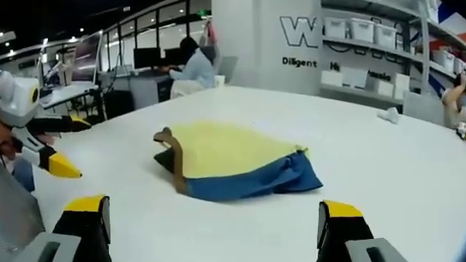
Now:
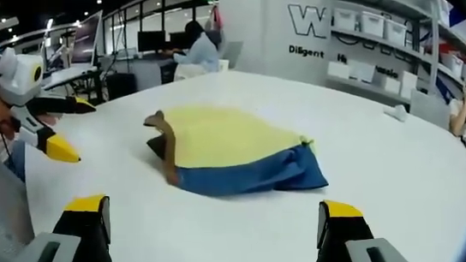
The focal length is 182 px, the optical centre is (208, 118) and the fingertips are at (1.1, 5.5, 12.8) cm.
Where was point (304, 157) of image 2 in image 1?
[300, 164]
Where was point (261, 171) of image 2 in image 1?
[261, 177]
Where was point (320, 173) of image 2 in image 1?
[315, 176]
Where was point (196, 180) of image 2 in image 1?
[202, 188]
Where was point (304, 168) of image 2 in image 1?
[300, 172]
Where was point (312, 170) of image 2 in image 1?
[307, 174]
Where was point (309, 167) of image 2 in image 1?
[305, 171]
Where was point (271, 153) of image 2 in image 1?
[269, 162]
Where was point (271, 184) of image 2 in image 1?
[271, 188]
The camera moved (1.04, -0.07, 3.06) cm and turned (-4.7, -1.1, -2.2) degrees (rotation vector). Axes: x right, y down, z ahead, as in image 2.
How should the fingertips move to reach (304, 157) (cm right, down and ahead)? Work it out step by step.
Match in image 1: (300, 164)
Lens distortion: too large to triangulate
Depth by eye ~ 28.0 cm
Right of the camera ~ 16.7 cm
Down from the camera ~ 6.9 cm
Offset = (right, down, depth) - fingertips = (16.7, 6.9, 28.0) - (1.1, 5.5, 12.8) = (15.6, 1.4, 15.2) cm
If I closed now, would that point be between the fingertips? no
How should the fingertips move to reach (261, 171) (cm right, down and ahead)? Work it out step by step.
Match in image 1: (261, 177)
Lens distortion: small
Without the rotation = (261, 177) rotated by (4.7, 1.1, 2.2) degrees = (262, 163)
Parallax in y = 163 - 171 = -8 px, too small to triangulate
Depth by eye ~ 26.9 cm
Right of the camera ~ 8.3 cm
Down from the camera ~ 8.4 cm
Offset = (right, down, depth) - fingertips = (8.3, 8.4, 26.9) - (1.1, 5.5, 12.8) = (7.2, 2.9, 14.1) cm
If I closed now, would that point be between the fingertips? no
